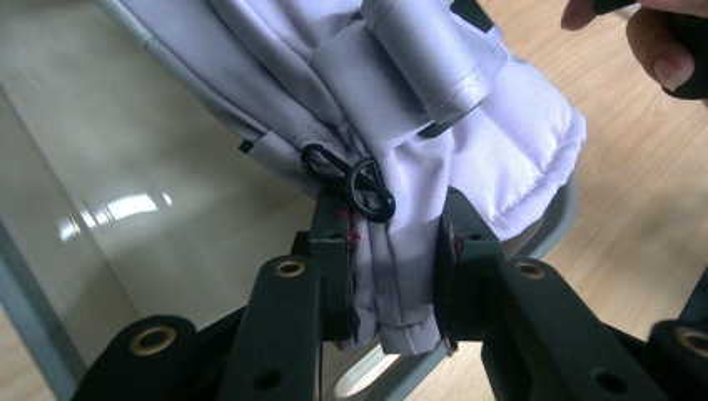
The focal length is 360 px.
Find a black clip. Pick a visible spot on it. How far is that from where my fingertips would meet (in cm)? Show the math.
Where the fingertips would meet: at (385, 224), depth ≈ 11.4 cm
Black clip: at (353, 182), depth ≈ 8.7 cm
Forward = object depth − fingertip depth = 8.7 − 11.4 = -2.7 cm
Right of the fingertips ≈ -1.0 cm
Down from the fingertips ≈ -1.2 cm
Total distance = √(forward² + right² + down²) = √((-2.7)² + (-1.0)² + (-1.2)²) = 3.1 cm
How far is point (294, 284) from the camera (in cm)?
6.8
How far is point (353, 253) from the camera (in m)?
0.09
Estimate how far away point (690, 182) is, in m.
0.34
